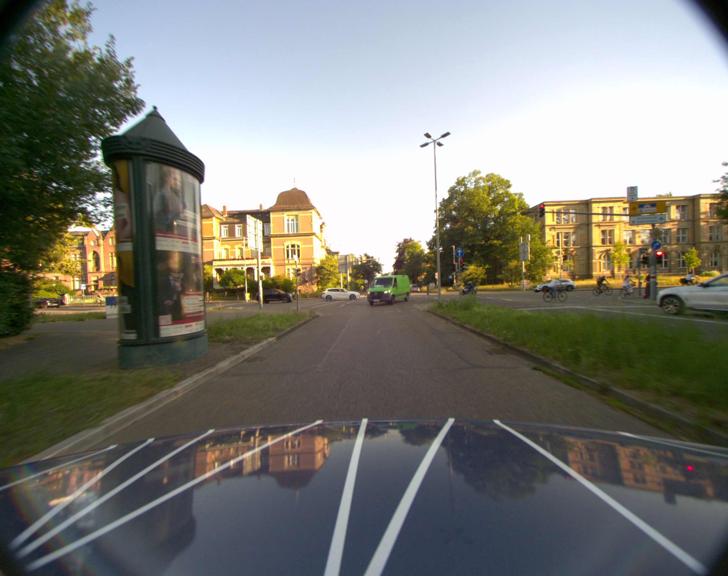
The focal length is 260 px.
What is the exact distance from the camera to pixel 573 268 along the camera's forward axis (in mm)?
39992

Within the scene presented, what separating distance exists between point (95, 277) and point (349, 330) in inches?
2325

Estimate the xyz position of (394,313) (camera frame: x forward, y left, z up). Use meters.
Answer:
(14.86, -1.68, -1.32)

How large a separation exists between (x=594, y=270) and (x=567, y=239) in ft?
24.5

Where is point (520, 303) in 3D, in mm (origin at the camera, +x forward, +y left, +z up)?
(17984, -10910, -869)

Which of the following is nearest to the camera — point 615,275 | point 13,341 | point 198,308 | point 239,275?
point 198,308

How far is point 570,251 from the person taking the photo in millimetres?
48901

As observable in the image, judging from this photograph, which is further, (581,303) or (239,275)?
(239,275)

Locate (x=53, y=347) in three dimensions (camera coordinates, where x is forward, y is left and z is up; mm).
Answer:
(7715, 9417, -1692)

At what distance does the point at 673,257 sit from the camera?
4891cm

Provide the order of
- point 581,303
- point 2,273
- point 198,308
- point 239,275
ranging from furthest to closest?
point 239,275 → point 581,303 → point 2,273 → point 198,308

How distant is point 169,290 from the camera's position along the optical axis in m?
5.06

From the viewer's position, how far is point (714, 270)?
4816 cm

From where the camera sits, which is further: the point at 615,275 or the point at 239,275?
the point at 615,275

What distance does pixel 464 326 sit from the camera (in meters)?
8.94

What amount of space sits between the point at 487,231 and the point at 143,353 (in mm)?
62582

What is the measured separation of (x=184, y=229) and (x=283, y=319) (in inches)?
282

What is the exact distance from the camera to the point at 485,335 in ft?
24.2

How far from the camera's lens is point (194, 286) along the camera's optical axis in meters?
5.63

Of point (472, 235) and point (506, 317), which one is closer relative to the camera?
point (506, 317)

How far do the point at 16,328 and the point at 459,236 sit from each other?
57496 millimetres

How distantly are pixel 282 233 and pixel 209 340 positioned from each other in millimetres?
39215

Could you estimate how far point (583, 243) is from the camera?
49144 mm
